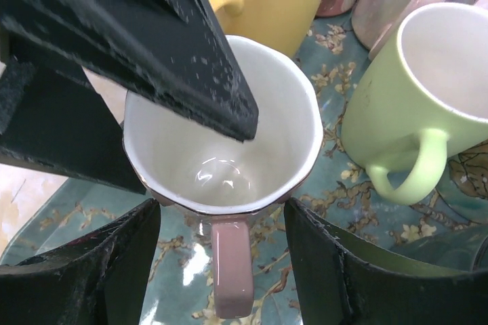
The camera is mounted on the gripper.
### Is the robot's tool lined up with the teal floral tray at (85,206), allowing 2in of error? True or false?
False.

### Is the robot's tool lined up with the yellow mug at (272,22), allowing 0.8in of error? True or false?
False.

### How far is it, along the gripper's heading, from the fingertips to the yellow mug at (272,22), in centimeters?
11.5

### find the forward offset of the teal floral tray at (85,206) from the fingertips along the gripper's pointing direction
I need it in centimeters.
3.5

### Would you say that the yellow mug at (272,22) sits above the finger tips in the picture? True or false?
True.

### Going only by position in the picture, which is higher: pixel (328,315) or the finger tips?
The finger tips.

